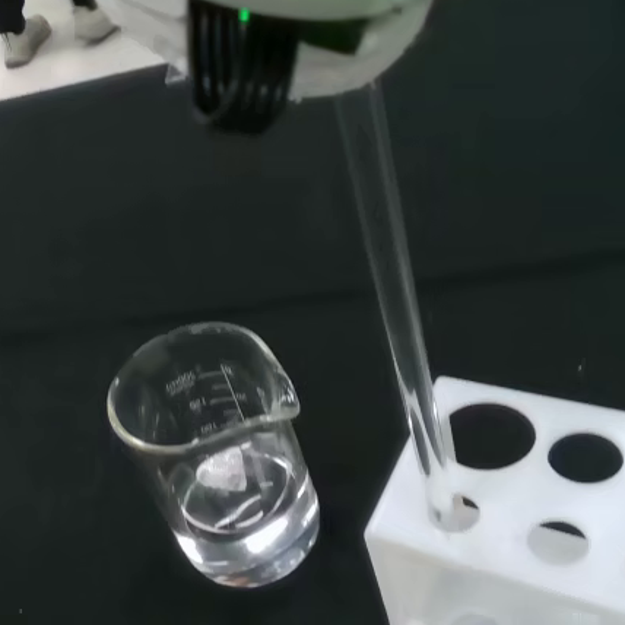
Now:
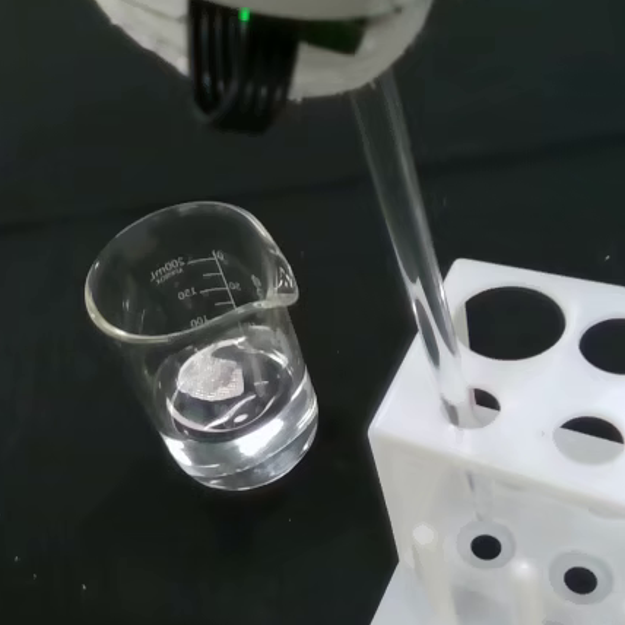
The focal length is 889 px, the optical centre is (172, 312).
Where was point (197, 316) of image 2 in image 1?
[207, 422]
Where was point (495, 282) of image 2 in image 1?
[474, 399]
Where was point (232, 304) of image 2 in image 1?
[239, 413]
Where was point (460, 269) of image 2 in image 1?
[443, 385]
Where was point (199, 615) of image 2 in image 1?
out of view
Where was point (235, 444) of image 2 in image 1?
[243, 543]
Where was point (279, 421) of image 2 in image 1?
[284, 520]
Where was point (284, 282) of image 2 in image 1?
[286, 397]
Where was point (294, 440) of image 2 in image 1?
[298, 538]
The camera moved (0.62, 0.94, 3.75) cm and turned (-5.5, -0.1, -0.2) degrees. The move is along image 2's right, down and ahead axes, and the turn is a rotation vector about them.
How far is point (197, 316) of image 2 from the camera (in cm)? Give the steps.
Same point in image 1: (207, 422)
Lens distortion: small
With the camera's turn undone = (207, 422) rotated by (5.5, 0.1, 0.2) degrees = (208, 336)
Disparity in y = 336 − 316 = 20 px
Pixels from centre = 336 − 312 = 24 px
Depth = (focal length × move down − pixels from centre × move ahead) ÷ disparity = (889 × 0.94 − 24 × 3.75) ÷ 20 = (835.66 − 90) ÷ 20 = 745.66 ÷ 20 = 37.3 cm
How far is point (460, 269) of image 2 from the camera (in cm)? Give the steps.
Same point in image 1: (443, 385)
Lens distortion: small
With the camera's turn undone = (443, 385) rotated by (5.5, 0.1, 0.2) degrees = (444, 300)
Disparity in y = 300 − 269 = 31 px
Pixels from centre = 300 − 312 = -12 px
Depth = (focal length × move down − pixels from centre × move ahead) ÷ disparity = (889 × 0.94 − (-12) × 3.75) ÷ 31 = (835.66 − (-45)) ÷ 31 = 880.66 ÷ 31 = 28.4 cm
